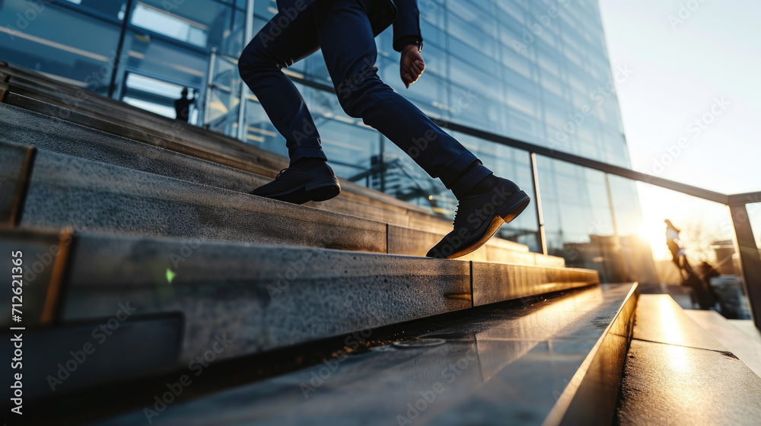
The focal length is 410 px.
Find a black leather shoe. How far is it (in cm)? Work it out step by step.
Pixel: (481, 219)
Endpoints: (428, 256), (519, 188)
Apparent span = √((519 − 428)² + (256 − 188)²) = 114 px
Actual span ≈ 23.9 cm
Distance from the camera = focal length × actual span / apparent span = 410 × 23.9 / 114 = 86.0 cm
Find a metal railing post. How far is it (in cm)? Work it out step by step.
Pixel: (538, 205)
Endpoints: (532, 152), (544, 253)
Apparent span = √((544 − 532)² + (253 − 152)²) = 102 px
Actual span ≈ 53.2 cm
Distance from the camera = focal length × actual span / apparent span = 410 × 53.2 / 102 = 213.8 cm
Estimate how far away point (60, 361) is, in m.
0.402
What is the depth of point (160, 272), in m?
0.429
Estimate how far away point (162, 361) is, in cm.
42.4
